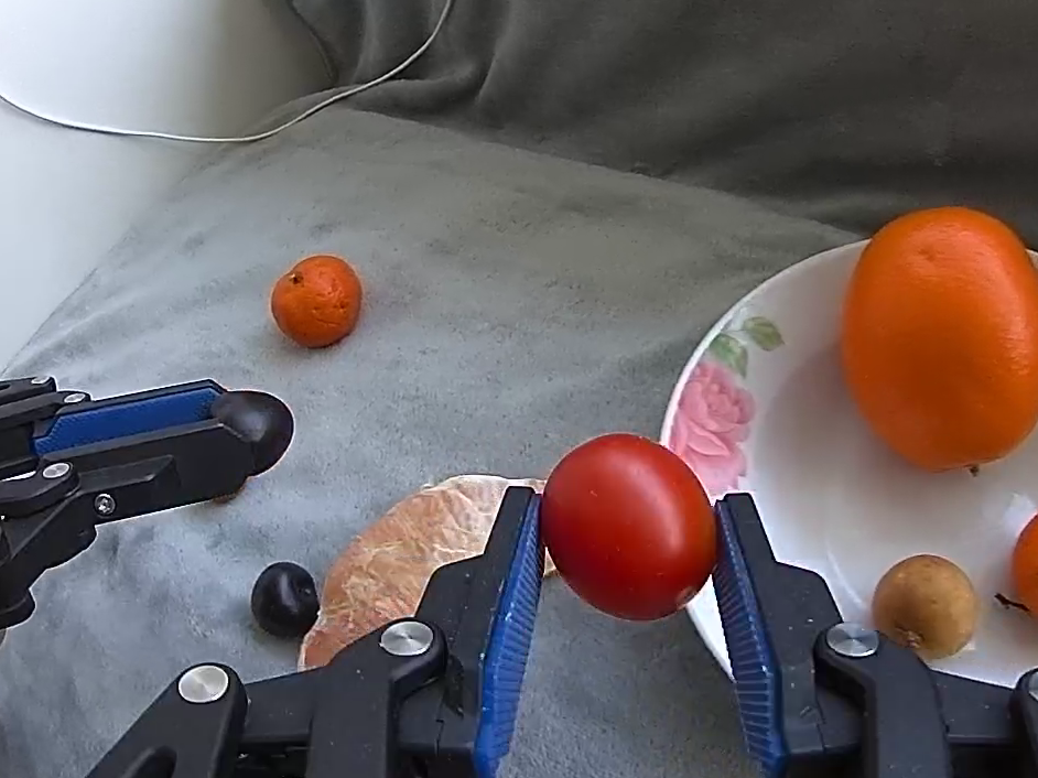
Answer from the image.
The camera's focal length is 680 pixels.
Would tapping the white flowered plate near (758, 415) from the left move it closer to the middle of the image? Answer: no
Sliding the red tomato near (629, 530) toward the peeled citrus segment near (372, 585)? Push it left or right, as the camera sees it? Answer: left
If a flash went off at the camera, which object would its light reach last, the peeled citrus segment or the red tomato near (629, 530)? Answer: the peeled citrus segment
If the peeled citrus segment and the red tomato near (629, 530) were swept leftward together in the camera's view, which of the red tomato near (629, 530) or the peeled citrus segment would be at the back, liable to be bumped from behind? Answer: the red tomato
